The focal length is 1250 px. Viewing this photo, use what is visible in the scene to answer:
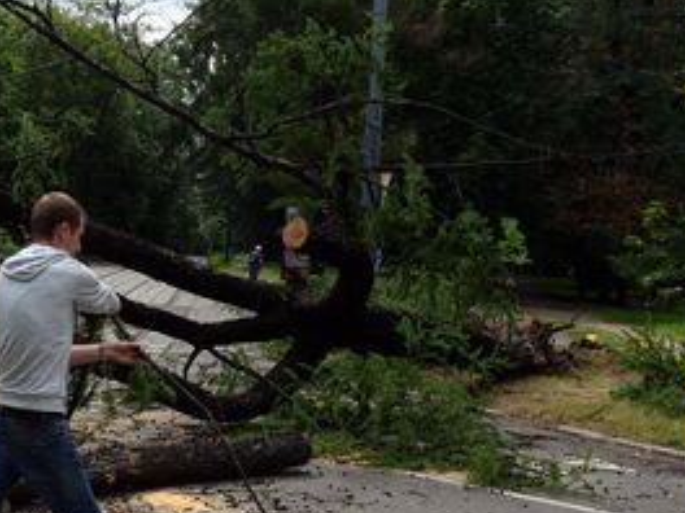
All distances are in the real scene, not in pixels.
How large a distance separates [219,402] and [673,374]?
17.9ft

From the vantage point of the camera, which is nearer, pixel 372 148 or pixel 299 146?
pixel 299 146

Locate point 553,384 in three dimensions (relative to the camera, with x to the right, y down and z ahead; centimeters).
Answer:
(226, 139, 1360)

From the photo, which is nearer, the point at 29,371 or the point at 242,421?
the point at 29,371

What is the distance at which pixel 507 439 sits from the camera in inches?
386

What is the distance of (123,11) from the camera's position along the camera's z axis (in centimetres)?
772

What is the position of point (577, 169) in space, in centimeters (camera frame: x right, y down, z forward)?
(699, -257, 3845)

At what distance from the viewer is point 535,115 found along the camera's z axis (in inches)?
1572

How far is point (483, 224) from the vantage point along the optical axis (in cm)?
979

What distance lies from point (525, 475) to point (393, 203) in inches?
89.5

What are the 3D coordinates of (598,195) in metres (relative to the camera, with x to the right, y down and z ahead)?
(7.27, -1.71, 36.75)

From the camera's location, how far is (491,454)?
8.83 m

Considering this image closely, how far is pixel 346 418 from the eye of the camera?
31.9 ft

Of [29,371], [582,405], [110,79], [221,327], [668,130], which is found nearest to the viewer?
[29,371]

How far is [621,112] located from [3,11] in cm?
3294

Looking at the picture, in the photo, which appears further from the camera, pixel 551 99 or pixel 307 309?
pixel 551 99

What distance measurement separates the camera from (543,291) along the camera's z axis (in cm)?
4569

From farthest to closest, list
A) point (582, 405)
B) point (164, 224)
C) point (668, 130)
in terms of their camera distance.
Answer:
point (668, 130), point (164, 224), point (582, 405)

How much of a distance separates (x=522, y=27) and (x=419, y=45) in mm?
4234

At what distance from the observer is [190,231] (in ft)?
81.9

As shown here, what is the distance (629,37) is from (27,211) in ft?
111

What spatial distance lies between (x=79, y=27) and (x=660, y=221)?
9.33 metres

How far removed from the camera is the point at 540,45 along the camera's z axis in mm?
41612
